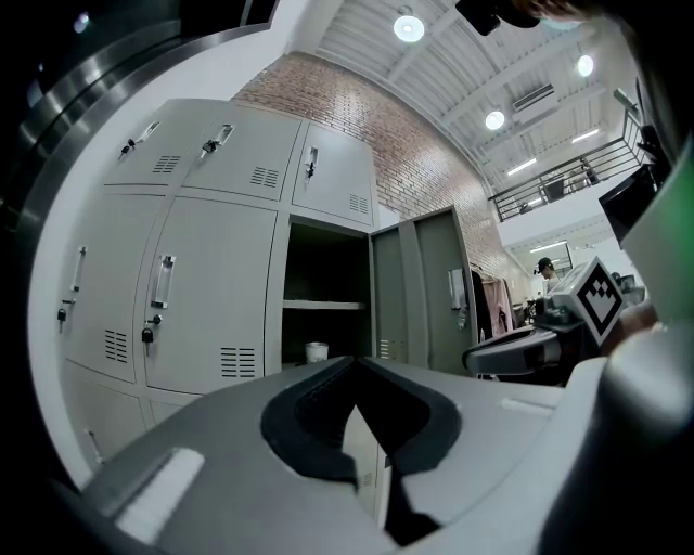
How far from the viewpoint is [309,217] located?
0.413 meters

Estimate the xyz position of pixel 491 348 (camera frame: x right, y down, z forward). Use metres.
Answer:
(0.166, 0.085, 0.144)

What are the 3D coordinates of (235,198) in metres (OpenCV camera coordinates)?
(-0.268, -0.182, 0.324)

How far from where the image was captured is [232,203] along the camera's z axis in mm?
319

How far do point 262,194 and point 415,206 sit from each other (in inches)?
57.91

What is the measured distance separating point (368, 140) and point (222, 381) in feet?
6.437

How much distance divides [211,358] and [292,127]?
71.7 centimetres

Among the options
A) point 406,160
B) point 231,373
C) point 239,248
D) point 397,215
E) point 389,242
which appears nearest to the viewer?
point 231,373

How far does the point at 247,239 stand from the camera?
0.326m

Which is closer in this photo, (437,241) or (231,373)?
(231,373)

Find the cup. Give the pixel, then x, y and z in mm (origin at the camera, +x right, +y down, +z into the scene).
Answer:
[316,351], at (-91, 216, 429)

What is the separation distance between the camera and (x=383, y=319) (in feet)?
1.428

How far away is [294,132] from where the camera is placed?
444mm

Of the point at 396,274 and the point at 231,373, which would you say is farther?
the point at 396,274

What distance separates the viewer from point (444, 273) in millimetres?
350

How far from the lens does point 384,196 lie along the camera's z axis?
125.7cm

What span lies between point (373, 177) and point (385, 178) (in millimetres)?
927

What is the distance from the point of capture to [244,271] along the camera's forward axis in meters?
0.311
